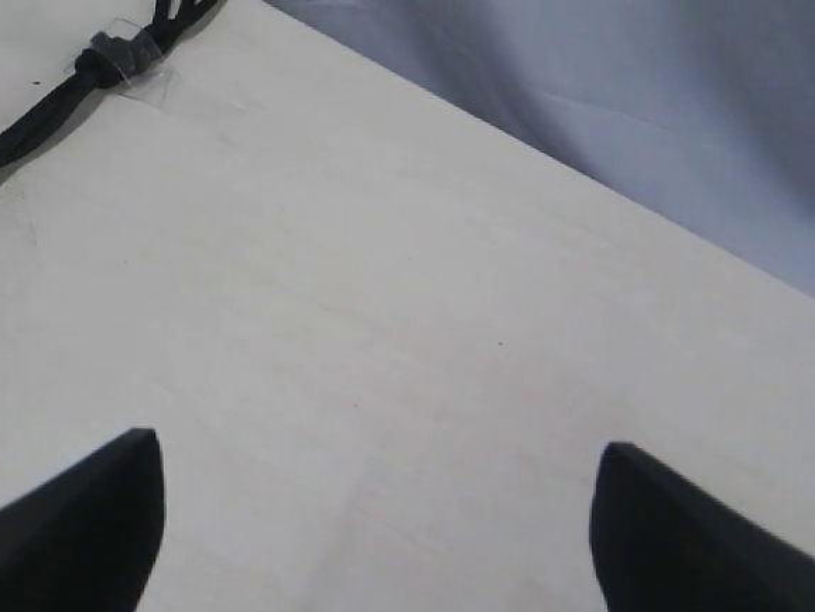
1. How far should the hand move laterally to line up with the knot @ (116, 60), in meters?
0.135 to the left
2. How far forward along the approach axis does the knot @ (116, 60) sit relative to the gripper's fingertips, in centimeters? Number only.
31.7
